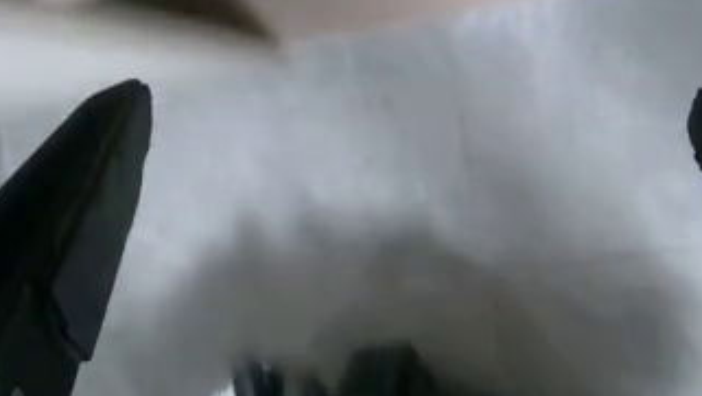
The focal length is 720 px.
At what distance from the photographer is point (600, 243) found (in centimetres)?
66.5

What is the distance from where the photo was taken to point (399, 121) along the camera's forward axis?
709 mm

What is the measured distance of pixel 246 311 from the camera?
79.4 centimetres

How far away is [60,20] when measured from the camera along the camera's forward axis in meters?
0.353

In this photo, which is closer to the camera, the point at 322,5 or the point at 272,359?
the point at 322,5

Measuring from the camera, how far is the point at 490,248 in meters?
0.698

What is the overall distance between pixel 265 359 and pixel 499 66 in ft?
1.303

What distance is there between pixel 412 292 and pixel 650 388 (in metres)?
0.237

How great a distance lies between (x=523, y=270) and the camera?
0.692 m

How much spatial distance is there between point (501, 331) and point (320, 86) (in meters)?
0.301

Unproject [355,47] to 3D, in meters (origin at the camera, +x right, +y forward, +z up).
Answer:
(0.005, 0.712, 0.152)

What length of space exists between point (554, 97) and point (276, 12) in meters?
0.268

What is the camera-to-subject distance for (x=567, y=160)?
66.3 cm

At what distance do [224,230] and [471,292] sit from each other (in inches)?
10.67

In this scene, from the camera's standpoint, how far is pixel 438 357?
73.3cm

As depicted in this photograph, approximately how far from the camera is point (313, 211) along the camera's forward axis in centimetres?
75.2

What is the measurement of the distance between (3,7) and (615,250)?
0.541 metres

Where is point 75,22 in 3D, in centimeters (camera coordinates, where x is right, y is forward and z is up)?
(-14.1, 36.3, 9.0)

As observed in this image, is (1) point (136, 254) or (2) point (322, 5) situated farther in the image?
(1) point (136, 254)

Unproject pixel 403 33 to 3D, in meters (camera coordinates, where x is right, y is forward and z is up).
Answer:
(0.052, 0.693, 0.162)

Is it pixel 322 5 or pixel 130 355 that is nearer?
pixel 322 5
